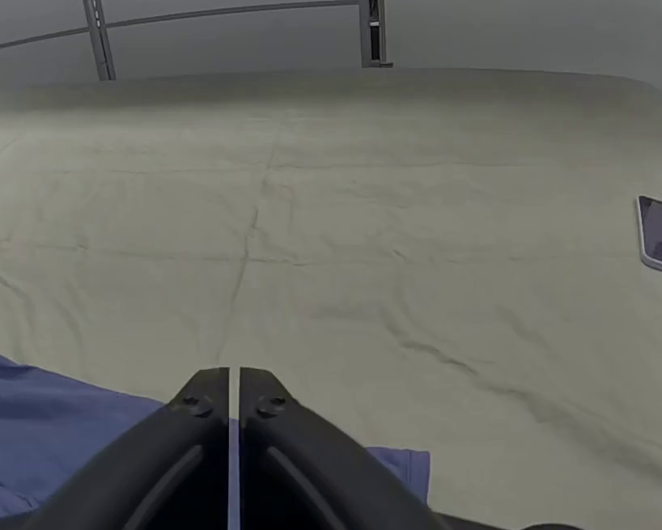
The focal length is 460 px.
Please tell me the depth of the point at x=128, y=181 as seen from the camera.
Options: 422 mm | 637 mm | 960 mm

637 mm

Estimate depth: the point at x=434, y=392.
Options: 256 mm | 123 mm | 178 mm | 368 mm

368 mm

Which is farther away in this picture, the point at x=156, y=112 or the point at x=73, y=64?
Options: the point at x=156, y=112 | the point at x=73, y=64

the point at x=73, y=64

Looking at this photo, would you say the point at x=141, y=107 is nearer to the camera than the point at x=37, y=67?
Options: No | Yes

Yes

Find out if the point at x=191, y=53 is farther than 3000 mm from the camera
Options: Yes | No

No

